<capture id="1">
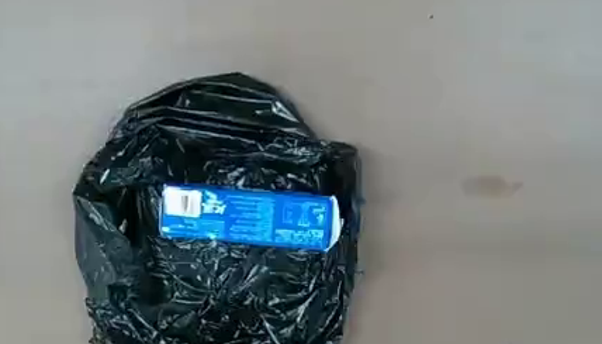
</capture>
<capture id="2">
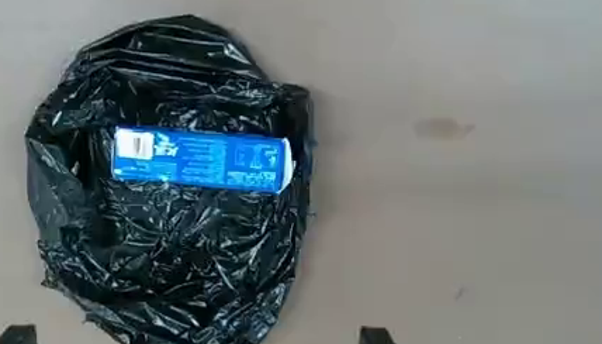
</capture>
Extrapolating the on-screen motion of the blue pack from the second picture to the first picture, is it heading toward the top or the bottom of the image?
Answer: the bottom
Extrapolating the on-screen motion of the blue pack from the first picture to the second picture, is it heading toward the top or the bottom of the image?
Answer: the top
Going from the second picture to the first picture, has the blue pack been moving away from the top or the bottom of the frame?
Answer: the top
